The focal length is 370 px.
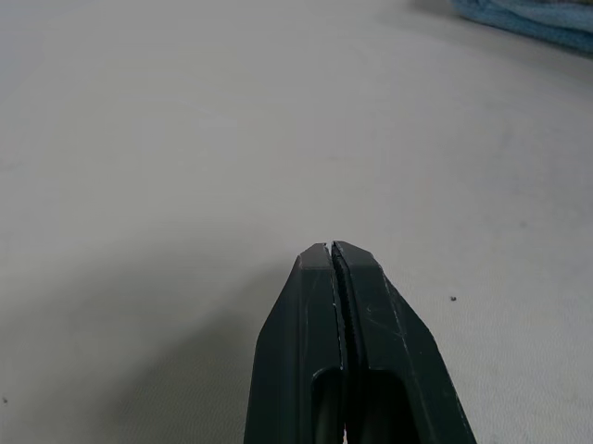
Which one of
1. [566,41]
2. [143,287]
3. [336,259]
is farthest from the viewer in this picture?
[566,41]

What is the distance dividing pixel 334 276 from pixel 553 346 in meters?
0.09

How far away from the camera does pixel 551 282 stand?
131mm

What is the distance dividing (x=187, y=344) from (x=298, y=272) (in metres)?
0.05

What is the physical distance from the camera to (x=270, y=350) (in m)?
0.06

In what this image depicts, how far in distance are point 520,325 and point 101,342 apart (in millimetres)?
131

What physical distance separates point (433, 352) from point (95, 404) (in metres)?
0.09

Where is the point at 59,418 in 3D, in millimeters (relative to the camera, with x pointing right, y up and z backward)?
(-60, -50, -91)

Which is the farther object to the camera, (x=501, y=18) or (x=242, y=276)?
(x=501, y=18)

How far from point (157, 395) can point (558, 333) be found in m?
0.12

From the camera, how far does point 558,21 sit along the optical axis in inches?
11.17

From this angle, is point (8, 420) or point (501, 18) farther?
point (501, 18)

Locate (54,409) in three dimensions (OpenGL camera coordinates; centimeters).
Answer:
(-6.3, -4.8, -9.3)

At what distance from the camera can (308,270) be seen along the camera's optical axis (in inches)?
3.01

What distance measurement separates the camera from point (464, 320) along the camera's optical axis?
117mm

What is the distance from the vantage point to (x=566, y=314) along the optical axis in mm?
123

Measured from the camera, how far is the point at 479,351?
0.362ft

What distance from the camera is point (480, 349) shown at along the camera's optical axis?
0.364ft

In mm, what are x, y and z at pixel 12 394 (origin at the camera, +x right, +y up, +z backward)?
(-76, -46, -96)

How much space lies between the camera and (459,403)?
0.06m

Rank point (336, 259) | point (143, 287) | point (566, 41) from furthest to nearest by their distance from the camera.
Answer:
point (566, 41) > point (143, 287) > point (336, 259)

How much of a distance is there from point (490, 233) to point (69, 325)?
0.15 meters

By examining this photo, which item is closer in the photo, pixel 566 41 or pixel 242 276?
pixel 242 276
